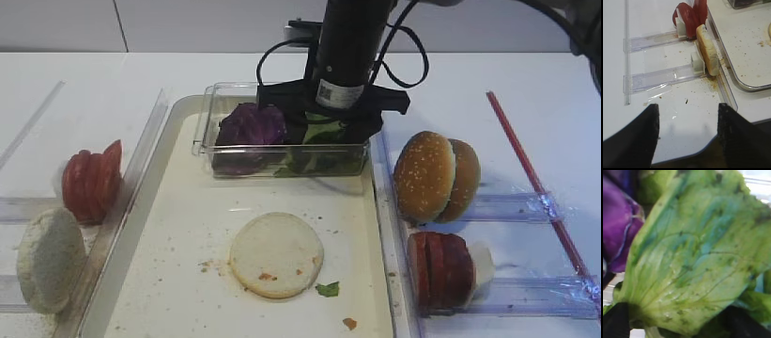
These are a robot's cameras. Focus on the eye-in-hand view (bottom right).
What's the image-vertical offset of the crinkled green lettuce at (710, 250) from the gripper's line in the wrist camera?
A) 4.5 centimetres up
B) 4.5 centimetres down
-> A)
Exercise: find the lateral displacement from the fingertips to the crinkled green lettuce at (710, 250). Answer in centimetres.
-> 1.5 centimetres to the right
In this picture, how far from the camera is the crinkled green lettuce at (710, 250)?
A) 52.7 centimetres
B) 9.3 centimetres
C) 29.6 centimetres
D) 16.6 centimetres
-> B)
